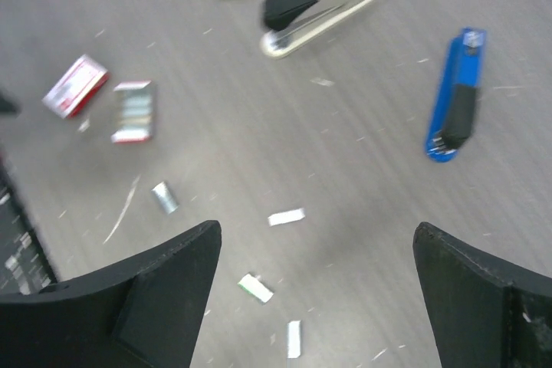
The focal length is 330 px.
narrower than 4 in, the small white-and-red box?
yes

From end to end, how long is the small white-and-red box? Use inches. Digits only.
3.1

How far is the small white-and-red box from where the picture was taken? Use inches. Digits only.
15.4

